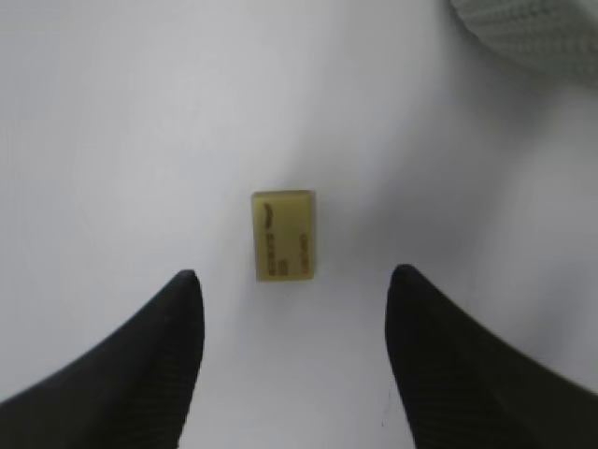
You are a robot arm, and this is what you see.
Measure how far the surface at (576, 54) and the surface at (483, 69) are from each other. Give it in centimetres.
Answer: About 5.5 centimetres.
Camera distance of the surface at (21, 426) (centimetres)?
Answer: About 6.0 centimetres.
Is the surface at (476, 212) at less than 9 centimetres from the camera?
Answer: No.
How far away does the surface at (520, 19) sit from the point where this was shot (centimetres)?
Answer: About 11.0 centimetres.
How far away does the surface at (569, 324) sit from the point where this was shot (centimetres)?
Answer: About 17.7 centimetres.
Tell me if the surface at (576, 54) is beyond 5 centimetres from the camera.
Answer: Yes.
